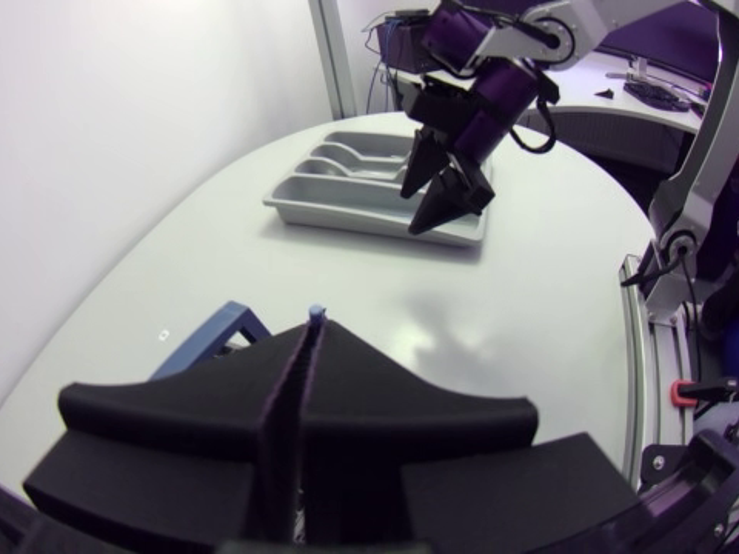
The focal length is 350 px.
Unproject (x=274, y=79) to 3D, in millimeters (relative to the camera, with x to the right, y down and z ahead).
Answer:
(-282, -614, 930)

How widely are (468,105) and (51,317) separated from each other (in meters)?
0.758

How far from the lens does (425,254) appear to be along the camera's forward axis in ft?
1.651

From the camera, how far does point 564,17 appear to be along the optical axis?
0.184 meters

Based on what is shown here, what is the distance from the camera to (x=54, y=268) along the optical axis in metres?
0.456

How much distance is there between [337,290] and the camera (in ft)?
1.557

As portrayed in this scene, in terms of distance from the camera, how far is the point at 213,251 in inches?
22.29

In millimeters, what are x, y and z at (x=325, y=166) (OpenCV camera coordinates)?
(-82, -211, 642)

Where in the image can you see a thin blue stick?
[314,314]

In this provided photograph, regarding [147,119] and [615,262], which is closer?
[615,262]

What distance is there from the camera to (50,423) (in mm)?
328

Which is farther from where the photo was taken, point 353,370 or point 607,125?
point 607,125

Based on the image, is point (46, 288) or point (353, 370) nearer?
point (353, 370)

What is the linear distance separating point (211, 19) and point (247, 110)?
11.41 inches

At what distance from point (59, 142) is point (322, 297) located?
561 mm

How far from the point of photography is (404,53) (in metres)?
1.135

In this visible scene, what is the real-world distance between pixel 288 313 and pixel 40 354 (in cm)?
50.6

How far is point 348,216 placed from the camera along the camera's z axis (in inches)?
20.20
